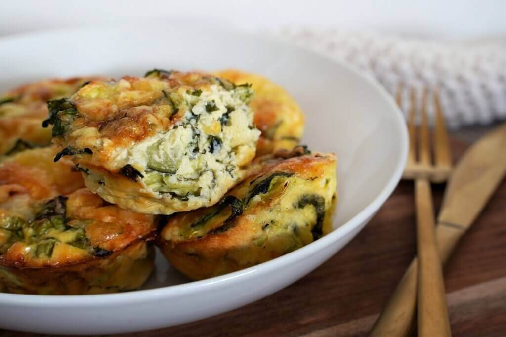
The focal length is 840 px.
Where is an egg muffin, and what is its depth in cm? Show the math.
Position in the image: (159, 138)
Edges: (54, 136), (256, 141)
Size in the image = √((256 − 54)² + (141 − 136)²) = 202 px
Actual size ≈ 7.1 cm
Distance from the camera = focal length × actual size ÷ size in the image = 840 × 7.1 ÷ 202 = 29.5 cm
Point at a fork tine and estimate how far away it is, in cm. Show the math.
Position in the image: (441, 135)
Edges: (436, 89), (444, 166)
Size in the image = √((444 − 436)² + (166 − 89)²) = 77 px
Actual size ≈ 4.0 cm
Distance from the camera = focal length × actual size ÷ size in the image = 840 × 4.0 ÷ 77 = 43.6 cm
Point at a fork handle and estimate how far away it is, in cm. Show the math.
Position in the image: (428, 268)
Edges: (422, 178), (433, 336)
Size in the image = √((433 − 422)² + (336 − 178)²) = 158 px
Actual size ≈ 6.2 cm
Distance from the camera = focal length × actual size ÷ size in the image = 840 × 6.2 ÷ 158 = 33.0 cm
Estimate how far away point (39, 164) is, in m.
0.331
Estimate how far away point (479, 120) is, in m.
0.510
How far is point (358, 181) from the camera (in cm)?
36.1
